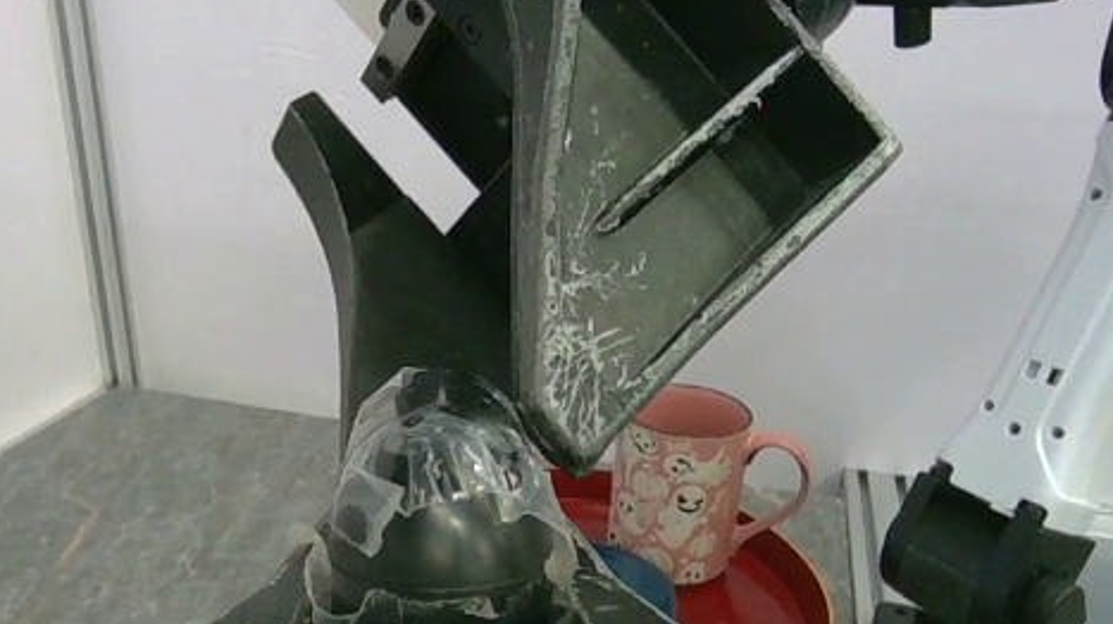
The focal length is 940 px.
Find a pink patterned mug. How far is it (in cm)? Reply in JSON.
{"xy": [687, 453], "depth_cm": 58.8}
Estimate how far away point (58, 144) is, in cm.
87.6
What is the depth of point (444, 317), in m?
0.229
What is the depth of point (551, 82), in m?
0.143
